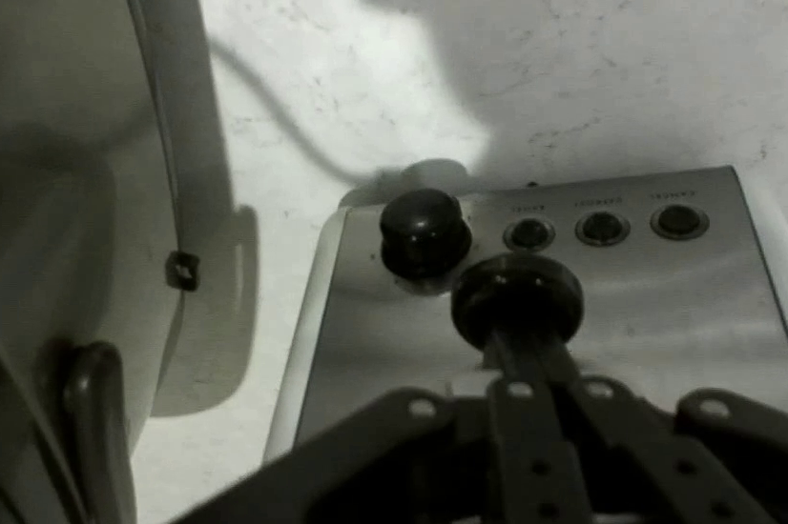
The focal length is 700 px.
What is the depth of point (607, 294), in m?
0.197
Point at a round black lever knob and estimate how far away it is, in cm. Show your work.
Position in the image: (517, 289)
Endpoints: (450, 304), (584, 294)
Apparent size = √((584 - 450)² + (304 - 294)²) = 134 px
Physical size ≈ 3.2 cm
Depth = focal length × physical size / apparent size = 700 × 3.2 / 134 = 16.7 cm
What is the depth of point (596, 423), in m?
0.117
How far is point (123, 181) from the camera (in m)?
0.193
